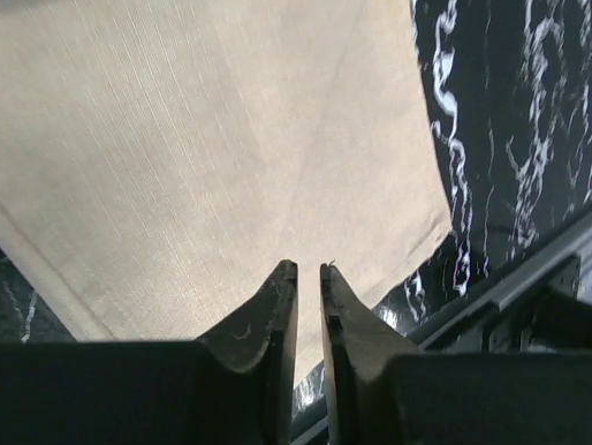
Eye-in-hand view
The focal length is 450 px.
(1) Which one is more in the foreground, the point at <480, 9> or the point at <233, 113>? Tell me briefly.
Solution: the point at <233, 113>
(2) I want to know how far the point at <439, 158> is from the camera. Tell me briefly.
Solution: 33.1 cm.
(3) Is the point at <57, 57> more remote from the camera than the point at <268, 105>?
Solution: no
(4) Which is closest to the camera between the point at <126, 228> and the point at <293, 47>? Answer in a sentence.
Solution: The point at <126, 228> is closest.
